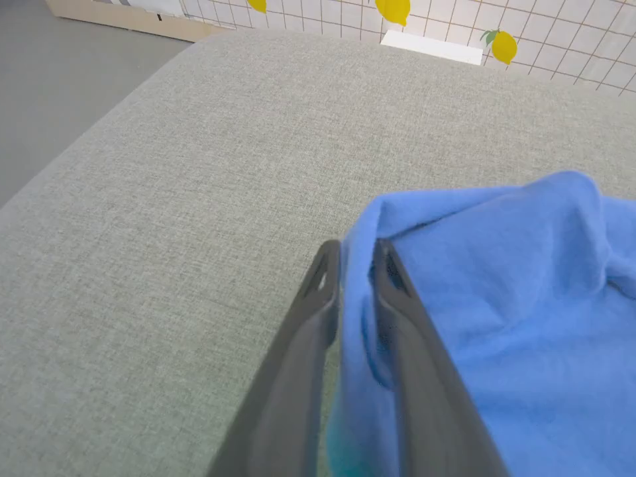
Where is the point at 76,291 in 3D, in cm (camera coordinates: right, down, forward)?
(-11.8, 2.6, 16.6)

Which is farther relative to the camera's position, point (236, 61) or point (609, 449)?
point (236, 61)

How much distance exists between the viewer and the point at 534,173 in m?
0.188

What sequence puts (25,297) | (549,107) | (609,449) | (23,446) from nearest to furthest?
1. (609,449)
2. (23,446)
3. (25,297)
4. (549,107)

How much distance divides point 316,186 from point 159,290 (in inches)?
3.86

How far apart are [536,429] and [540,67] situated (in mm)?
818

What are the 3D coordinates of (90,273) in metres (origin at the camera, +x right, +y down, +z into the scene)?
(-0.114, 0.018, 0.171)

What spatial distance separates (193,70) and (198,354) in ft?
0.803

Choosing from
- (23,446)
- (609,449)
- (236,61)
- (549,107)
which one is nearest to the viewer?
(609,449)

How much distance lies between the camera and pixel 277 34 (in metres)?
0.316

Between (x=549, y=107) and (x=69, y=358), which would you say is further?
(x=549, y=107)

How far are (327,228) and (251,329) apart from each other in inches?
2.48

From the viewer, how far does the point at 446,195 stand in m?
0.131

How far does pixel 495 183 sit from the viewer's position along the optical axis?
18.5 centimetres

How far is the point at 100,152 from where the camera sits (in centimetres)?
22.4

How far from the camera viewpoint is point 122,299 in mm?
161

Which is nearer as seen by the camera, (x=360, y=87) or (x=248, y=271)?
(x=248, y=271)

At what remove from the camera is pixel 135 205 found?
194mm

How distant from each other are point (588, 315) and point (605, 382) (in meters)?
0.028

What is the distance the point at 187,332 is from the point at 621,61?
0.905m

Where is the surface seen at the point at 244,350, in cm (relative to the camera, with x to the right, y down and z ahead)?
(-3.2, 4.8, 14.4)

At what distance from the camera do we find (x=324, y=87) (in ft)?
0.833

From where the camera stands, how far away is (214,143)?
221 millimetres
